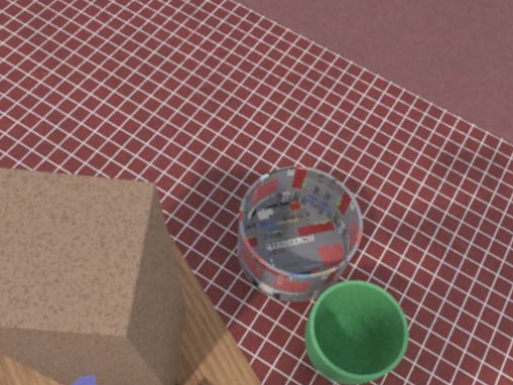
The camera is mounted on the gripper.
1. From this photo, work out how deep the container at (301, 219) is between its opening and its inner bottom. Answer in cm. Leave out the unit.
7.0
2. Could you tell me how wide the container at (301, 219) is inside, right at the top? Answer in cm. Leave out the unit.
11.4
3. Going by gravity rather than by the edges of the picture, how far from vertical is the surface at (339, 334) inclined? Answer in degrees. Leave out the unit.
90
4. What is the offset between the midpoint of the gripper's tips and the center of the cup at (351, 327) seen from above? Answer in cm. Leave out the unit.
13.2
